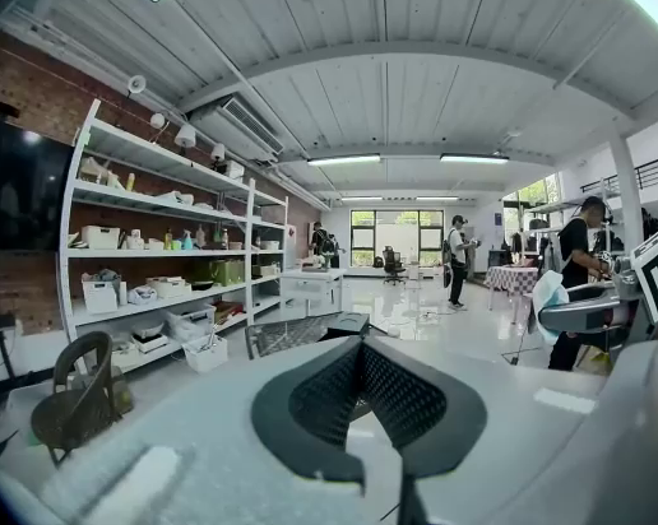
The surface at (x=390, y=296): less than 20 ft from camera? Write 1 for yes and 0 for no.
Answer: 1
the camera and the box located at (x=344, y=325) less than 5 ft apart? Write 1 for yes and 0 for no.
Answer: 1
